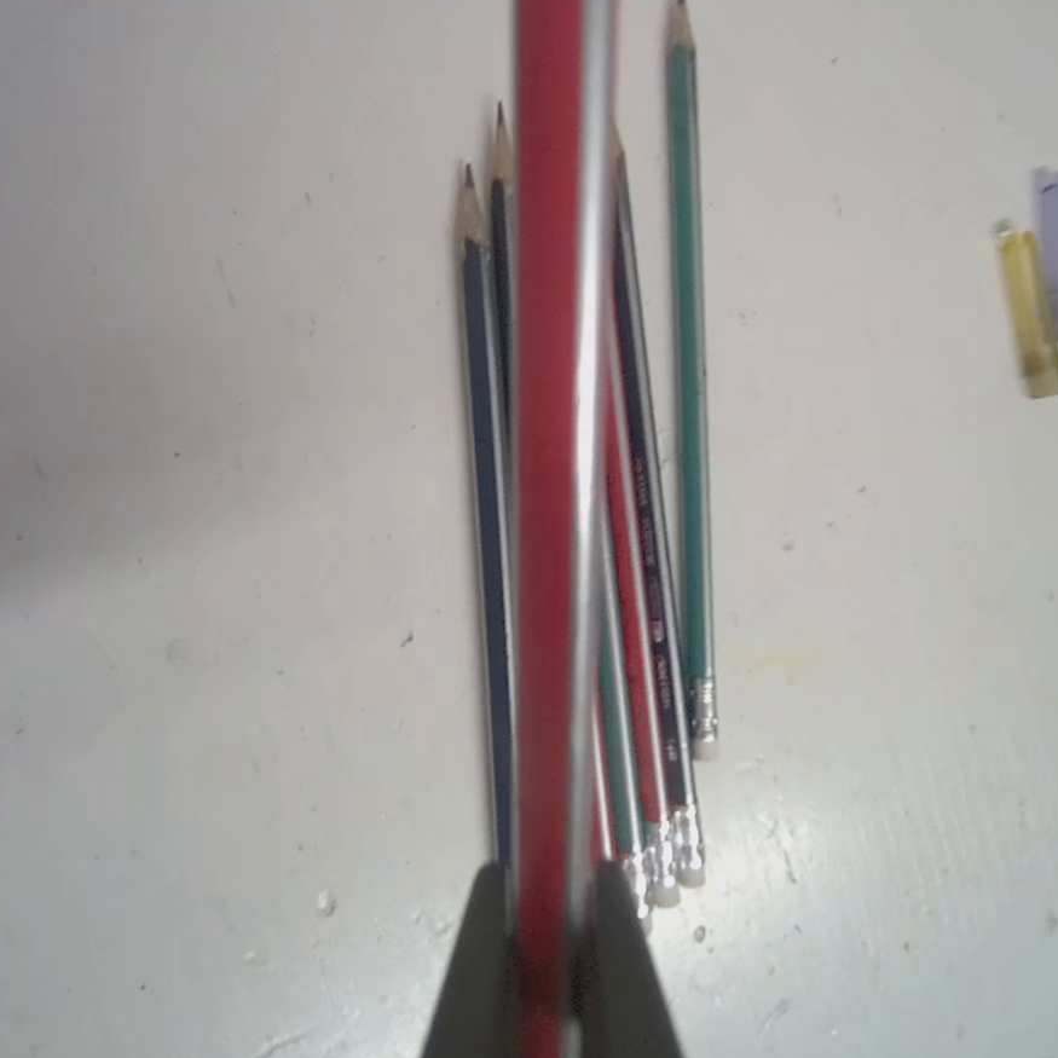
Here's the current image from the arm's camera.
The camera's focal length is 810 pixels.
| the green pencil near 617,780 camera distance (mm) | 202 |
